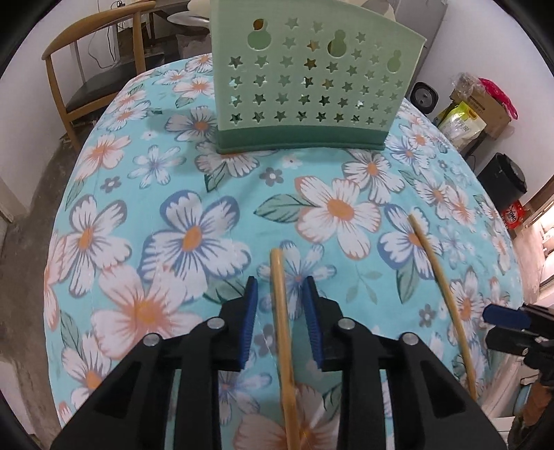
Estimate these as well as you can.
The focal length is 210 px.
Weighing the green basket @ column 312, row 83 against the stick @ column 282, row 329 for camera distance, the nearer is the stick.
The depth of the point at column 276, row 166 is 16 centimetres.
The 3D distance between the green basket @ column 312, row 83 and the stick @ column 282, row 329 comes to 17 centimetres.
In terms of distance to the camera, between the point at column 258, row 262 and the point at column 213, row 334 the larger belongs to the point at column 258, row 262.
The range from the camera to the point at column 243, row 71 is 12 centimetres.
